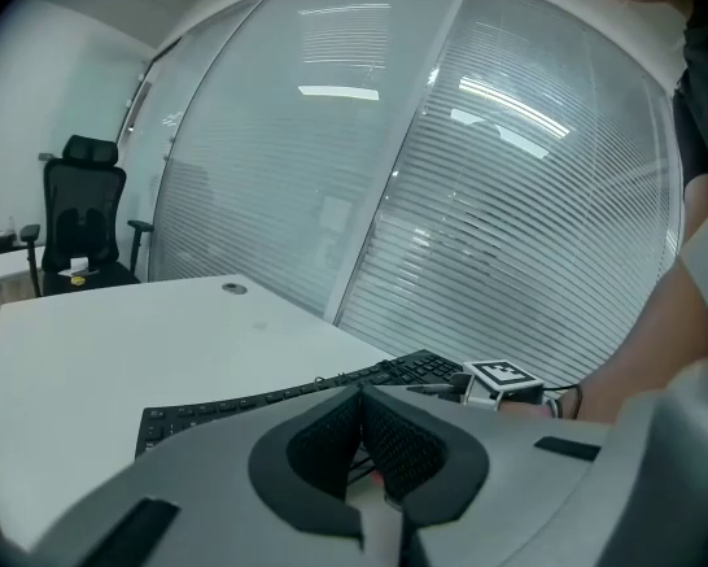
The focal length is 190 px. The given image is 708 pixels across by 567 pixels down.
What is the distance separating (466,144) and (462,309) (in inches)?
15.23

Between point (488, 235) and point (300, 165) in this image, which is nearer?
point (488, 235)

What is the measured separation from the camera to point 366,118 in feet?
1.371

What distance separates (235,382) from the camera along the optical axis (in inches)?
8.67

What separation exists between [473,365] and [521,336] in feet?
1.099

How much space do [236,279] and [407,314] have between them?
1.605ft

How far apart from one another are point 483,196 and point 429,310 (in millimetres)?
289

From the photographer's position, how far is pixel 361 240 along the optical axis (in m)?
0.452

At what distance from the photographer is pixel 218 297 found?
401mm

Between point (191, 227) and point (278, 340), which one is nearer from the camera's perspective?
point (278, 340)

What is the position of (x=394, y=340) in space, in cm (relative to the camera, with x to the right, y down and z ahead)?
(10.0, 14.0, 46.2)

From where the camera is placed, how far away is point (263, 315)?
1.341 ft

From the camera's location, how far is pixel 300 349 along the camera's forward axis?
1.141ft

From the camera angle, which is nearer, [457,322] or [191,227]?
[457,322]

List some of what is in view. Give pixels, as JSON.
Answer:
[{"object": "keyboard", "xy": [262, 400]}]

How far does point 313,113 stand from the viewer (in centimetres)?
45.2

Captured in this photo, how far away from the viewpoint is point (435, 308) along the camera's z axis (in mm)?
430

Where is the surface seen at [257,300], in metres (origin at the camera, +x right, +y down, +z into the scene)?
(-0.244, 0.041, 0.465)
